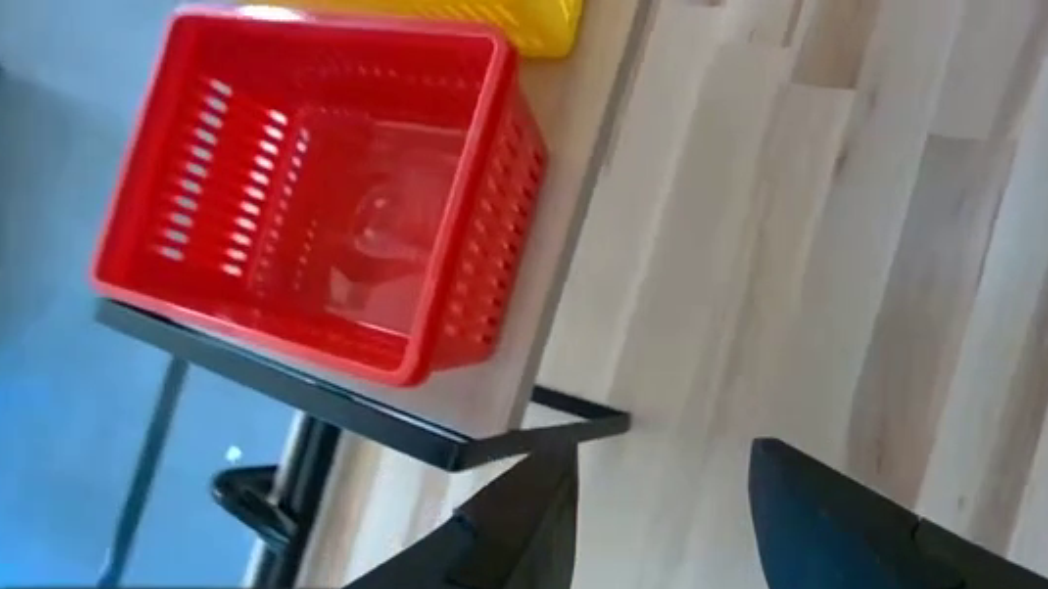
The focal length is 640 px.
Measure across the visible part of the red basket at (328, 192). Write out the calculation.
Actual size ≈ 15.2 cm
Edge pixels: (144, 116), (526, 233)
Size in the image = √((526 - 144)² + (233 - 116)²) = 400 px
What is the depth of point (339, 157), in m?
0.28
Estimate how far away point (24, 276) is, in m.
1.90
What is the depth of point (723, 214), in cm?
38.0
